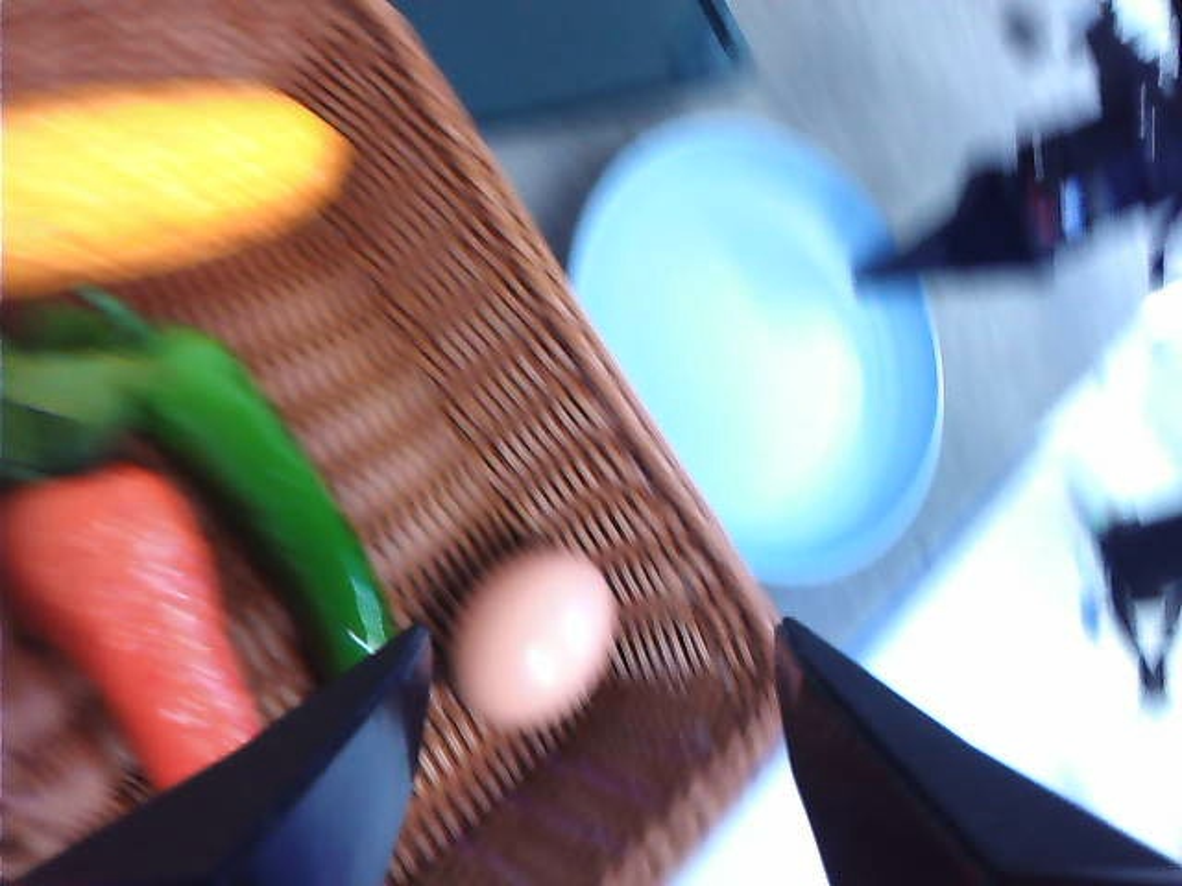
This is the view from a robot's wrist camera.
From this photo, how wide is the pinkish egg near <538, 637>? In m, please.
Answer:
0.057 meters or so.
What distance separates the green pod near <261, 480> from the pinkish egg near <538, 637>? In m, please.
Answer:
0.090 meters
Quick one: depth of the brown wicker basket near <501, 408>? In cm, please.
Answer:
28.9 centimeters or so.
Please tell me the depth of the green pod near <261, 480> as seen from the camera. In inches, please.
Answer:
The depth is 8.8 inches.
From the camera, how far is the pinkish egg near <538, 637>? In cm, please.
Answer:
The depth is 25.0 centimeters.
